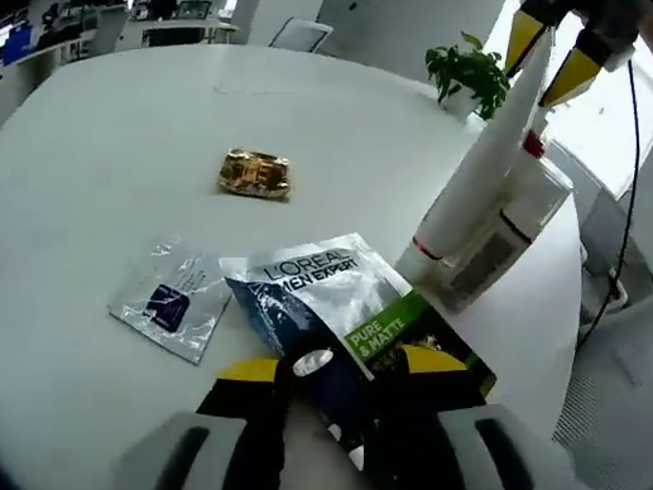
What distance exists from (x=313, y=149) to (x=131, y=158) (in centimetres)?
19.6

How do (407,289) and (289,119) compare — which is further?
(289,119)

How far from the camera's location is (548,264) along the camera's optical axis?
0.278 meters

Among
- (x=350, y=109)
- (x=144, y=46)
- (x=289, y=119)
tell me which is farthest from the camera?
(x=144, y=46)

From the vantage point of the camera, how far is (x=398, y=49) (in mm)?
2107

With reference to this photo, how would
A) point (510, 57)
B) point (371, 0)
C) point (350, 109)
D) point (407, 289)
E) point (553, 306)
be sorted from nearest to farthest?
point (510, 57) < point (407, 289) < point (553, 306) < point (350, 109) < point (371, 0)

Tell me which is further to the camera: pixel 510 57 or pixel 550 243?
pixel 550 243

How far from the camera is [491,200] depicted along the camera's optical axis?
0.418 ft

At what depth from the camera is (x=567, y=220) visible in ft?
1.564

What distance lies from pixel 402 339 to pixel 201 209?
0.531ft

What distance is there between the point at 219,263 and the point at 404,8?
304.8 cm

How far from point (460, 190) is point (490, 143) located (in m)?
0.033

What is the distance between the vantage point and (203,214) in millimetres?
177

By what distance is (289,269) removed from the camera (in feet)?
0.528

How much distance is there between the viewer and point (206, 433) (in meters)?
0.050

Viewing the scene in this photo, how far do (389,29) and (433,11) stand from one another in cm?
53.8

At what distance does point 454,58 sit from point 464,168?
919mm

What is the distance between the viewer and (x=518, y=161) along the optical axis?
122 mm

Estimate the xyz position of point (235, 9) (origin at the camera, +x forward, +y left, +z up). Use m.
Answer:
(1.844, 1.004, 2.419)

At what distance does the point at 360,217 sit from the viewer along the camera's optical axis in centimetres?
22.5

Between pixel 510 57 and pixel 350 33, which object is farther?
pixel 350 33

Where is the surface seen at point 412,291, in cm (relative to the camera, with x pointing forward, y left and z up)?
(17.8, -5.9, -3.3)

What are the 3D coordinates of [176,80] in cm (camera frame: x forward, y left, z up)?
(35.1, 27.3, 28.4)
